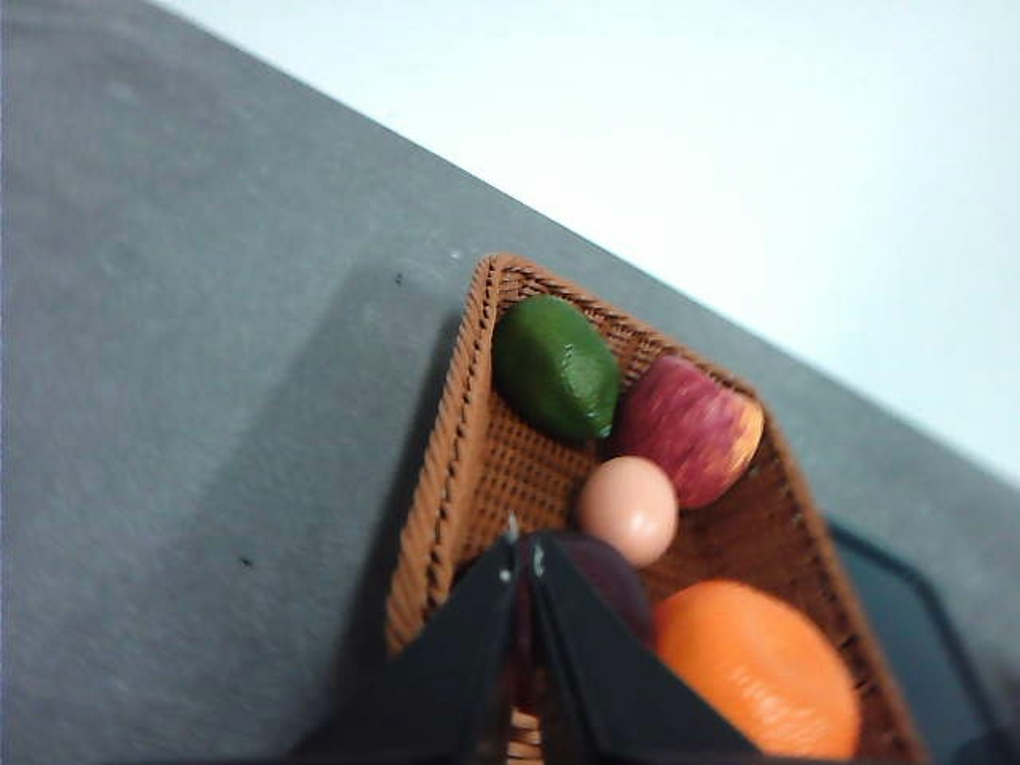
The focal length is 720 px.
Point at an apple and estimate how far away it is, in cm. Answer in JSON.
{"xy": [689, 427], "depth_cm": 35.1}
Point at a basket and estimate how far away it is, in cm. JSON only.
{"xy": [461, 478], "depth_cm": 23.2}
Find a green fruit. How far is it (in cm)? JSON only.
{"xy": [555, 368], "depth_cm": 35.9}
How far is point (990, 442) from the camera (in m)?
0.855
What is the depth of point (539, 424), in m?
0.372
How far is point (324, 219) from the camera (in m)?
0.468
